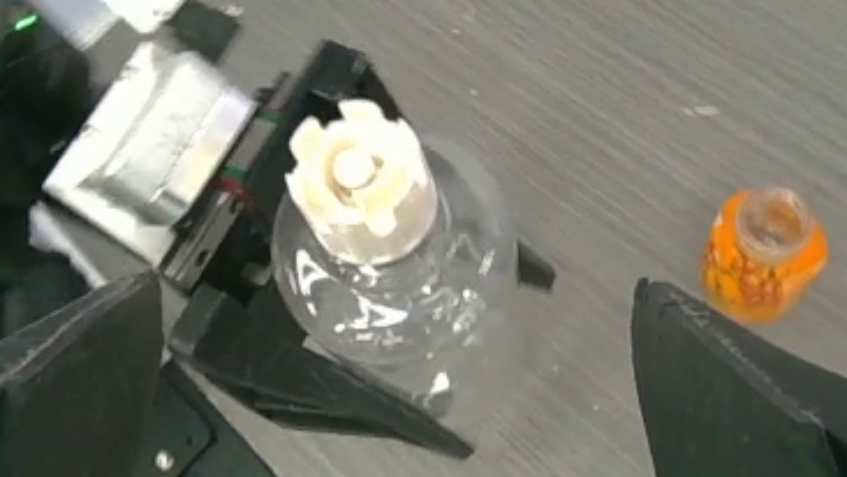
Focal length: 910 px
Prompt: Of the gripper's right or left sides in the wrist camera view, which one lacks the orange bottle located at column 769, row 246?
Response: Left.

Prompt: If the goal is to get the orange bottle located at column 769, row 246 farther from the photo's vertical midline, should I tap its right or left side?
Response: Left.

